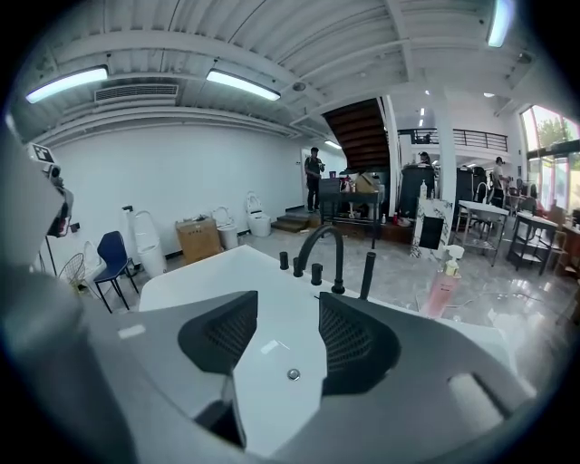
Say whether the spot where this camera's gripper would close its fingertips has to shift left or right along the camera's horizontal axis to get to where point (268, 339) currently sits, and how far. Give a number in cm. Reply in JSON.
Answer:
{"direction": "left", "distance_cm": 7.1}

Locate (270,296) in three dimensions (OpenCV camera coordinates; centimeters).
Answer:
(-9.0, 32.6, 60.3)

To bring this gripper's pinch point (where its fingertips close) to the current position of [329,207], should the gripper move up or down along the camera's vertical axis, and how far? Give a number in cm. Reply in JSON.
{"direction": "up", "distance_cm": 50.7}

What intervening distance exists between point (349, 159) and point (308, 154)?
1451 millimetres

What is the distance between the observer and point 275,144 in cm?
349.9

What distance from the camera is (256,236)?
310.3cm

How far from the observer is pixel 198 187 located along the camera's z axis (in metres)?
2.345

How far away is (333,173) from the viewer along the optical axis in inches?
116.13

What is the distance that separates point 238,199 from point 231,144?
128.2 centimetres

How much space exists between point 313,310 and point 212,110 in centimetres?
320.9

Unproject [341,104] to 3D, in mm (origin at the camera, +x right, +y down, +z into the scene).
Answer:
(1048, -2505, 2129)

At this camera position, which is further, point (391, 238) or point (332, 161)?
point (332, 161)

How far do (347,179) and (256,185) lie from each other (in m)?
2.143

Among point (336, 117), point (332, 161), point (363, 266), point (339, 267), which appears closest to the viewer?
point (339, 267)

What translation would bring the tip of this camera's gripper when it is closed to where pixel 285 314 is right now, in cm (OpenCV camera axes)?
(-1.2, 31.0, 41.4)

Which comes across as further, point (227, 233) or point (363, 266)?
point (227, 233)

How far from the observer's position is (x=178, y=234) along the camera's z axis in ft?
5.937

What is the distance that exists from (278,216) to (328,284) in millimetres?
3506

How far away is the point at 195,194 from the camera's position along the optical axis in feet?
7.654

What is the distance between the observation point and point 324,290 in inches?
20.70

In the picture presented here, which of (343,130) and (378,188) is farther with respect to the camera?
(343,130)

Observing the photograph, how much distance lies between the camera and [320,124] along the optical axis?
10.679 ft

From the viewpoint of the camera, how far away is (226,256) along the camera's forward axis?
0.898 m

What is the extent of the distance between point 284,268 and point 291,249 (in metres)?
1.604

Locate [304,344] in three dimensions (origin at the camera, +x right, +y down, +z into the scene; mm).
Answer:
(54, 409, 392)

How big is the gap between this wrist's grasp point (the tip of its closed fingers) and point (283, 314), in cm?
51.8

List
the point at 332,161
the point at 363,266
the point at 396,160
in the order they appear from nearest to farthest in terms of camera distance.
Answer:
the point at 363,266, the point at 396,160, the point at 332,161
